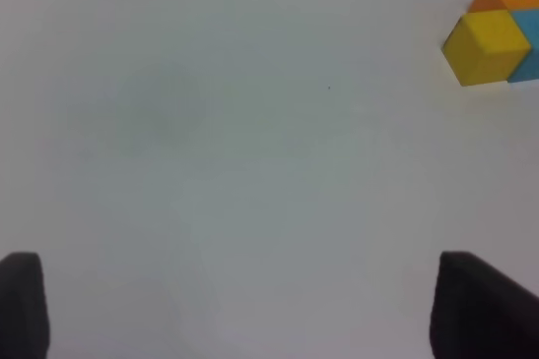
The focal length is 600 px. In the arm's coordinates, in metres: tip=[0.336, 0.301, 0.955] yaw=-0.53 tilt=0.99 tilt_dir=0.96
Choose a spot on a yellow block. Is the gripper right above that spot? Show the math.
Yellow block: pixel (485, 48)
Going straight down, the gripper lands: below the image
Error right in the image ≈ 0.208 m
Error up in the image ≈ 0.242 m
Image right, in the arm's axes = (cos(yaw), sin(yaw)) = (cos(-0.53), sin(-0.53)) = (0.863, -0.506)
Image up, in the arm's axes = (-sin(yaw), cos(yaw)) = (0.506, 0.863)
Move = error right × image right + error up × image up = 0.208 × (0.863, -0.506) + 0.242 × (0.506, 0.863) = (0.302, 0.104) m
New position = tip + move = (0.336, 0.301) + (0.302, 0.104) = (0.638, 0.405) m
Length of the move = √(0.302² + 0.104²) = 0.319 m
Lined up (within 0.02 m)? 0.319 ≥ 0.02, so no
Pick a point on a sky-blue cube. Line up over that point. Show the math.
Sky-blue cube: pixel (524, 20)
Going straight down, the gripper lands: below the image
Error right in the image ≈ 0.241 m
Error up in the image ≈ 0.265 m
Image right, in the arm's axes = (cos(yaw), sin(yaw)) = (cos(-0.53), sin(-0.53)) = (0.863, -0.506)
Image up, in the arm's axes = (-sin(yaw), cos(yaw)) = (0.506, 0.863)
Move = error right × image right + error up × image up = 0.241 × (0.863, -0.506) + 0.265 × (0.506, 0.863) = (0.342, 0.107) m
New position = tip + move = (0.336, 0.301) + (0.342, 0.107) = (0.678, 0.408) m
Length of the move = √(0.342² + 0.107²) = 0.358 m
Already lined up (within 0.02 m)? 0.358 ≥ 0.02, so no
